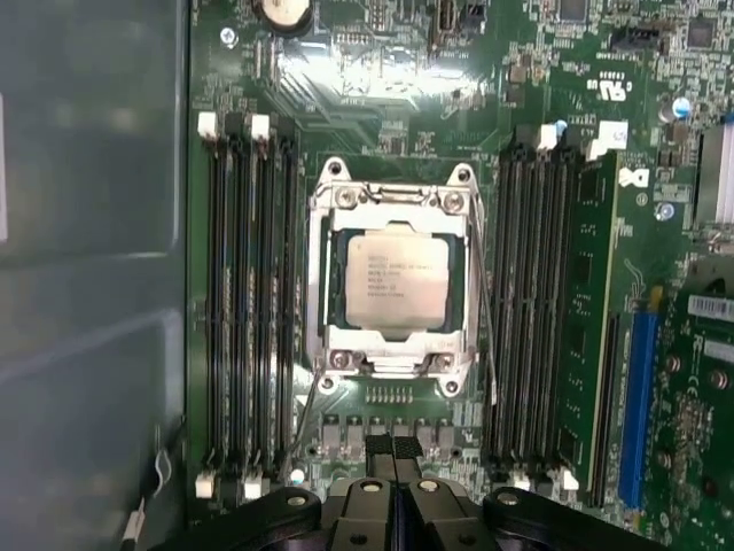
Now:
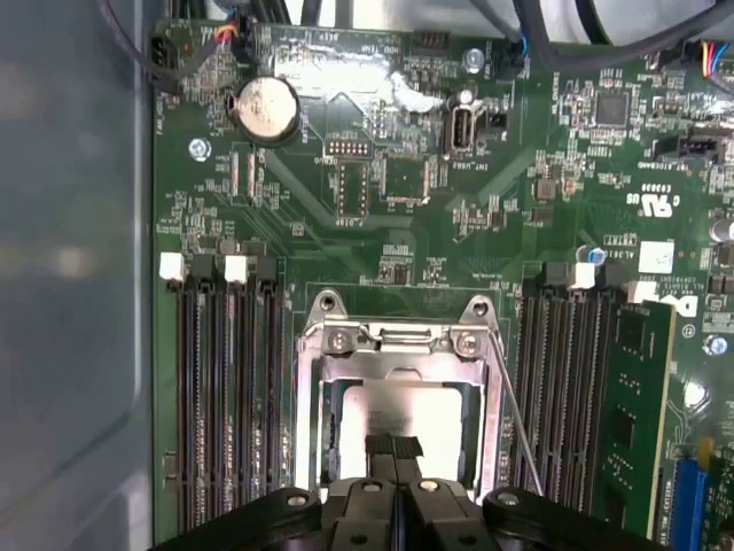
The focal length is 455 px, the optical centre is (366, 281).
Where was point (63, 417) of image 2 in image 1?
[126, 216]
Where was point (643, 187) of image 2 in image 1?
[601, 74]
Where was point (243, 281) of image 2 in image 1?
[266, 138]
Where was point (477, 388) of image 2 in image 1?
[462, 239]
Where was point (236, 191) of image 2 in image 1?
[259, 74]
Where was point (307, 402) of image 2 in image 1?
[317, 254]
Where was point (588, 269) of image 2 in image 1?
[551, 130]
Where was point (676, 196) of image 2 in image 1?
[628, 83]
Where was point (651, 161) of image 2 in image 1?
[607, 52]
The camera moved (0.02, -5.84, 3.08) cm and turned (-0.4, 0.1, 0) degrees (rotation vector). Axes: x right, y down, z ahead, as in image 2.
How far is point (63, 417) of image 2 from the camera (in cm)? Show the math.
In image 1: (126, 216)
Lens distortion: small
With the camera's turn undone = (126, 216) rotated by (0.4, -0.1, 0) degrees = (125, 213)
Parallax in y = 213 − 417 = -204 px
Pixels from centre = 213 − 281 = -68 px
Depth = (focal length × move down − pixels from centre × move ahead) / parallax = (455 × (-5.84) − (-68) × 3.08) / (-204) = (-2657.2 − (-209.44)) / (-204) = -2447.76 / (-204) = 12.0 cm
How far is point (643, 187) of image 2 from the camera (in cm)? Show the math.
In image 1: (601, 74)
Lens distortion: small
With the camera's turn undone = (601, 74) rotated by (0.4, -0.1, 0) degrees = (601, 70)
Parallax in y = 70 − 187 = -117 px
Pixels from centre = 70 − 281 = -211 px
Depth = (focal length × move down − pixels from centre × move ahead) / parallax = (455 × (-5.84) − (-211) × 3.08) / (-117) = (-2657.2 − (-649.88)) / (-117) = -2007.32 / (-117) = 17.2 cm
